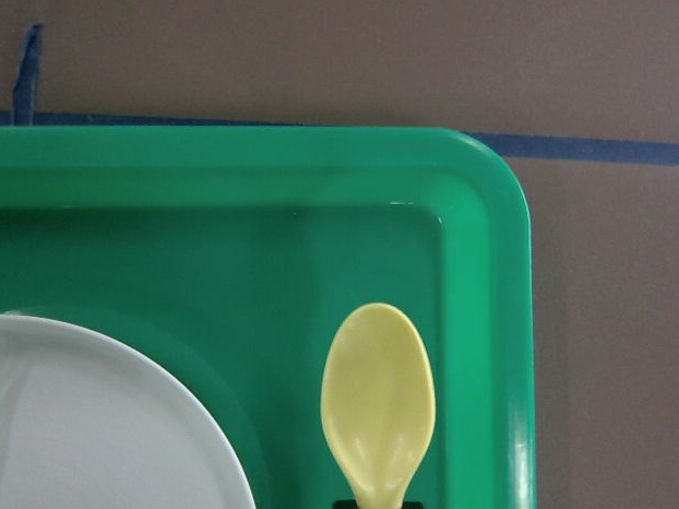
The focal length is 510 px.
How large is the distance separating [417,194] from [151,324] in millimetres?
116

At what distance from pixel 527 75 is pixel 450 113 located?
0.123ft

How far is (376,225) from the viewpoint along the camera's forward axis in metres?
0.20

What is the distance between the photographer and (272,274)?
0.20 m

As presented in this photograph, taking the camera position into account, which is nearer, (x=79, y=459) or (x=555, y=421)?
(x=79, y=459)

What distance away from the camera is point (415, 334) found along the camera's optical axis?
0.15 meters

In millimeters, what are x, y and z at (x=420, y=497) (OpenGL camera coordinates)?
(33, -97, -202)

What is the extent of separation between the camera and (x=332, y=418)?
6.00 inches

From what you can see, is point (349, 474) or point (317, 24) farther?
point (317, 24)

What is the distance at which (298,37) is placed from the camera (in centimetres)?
20.9

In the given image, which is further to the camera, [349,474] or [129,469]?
[129,469]

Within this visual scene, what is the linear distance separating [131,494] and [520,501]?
0.464 ft

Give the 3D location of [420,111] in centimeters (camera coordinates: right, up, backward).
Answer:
(3.4, 5.9, -21.2)

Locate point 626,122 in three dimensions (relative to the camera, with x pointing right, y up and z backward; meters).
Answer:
(0.123, 0.057, -0.217)

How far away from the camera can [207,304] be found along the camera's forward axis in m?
0.20

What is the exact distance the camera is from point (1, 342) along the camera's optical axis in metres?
0.18

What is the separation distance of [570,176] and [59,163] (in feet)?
0.64

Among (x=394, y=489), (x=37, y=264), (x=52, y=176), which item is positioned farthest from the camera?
(x=37, y=264)

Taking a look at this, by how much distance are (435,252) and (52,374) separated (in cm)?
15.4

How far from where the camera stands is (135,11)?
0.20 meters

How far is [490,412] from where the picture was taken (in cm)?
18.2

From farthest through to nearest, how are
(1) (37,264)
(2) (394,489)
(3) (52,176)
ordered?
(1) (37,264) → (3) (52,176) → (2) (394,489)

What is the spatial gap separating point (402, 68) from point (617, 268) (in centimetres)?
12.4
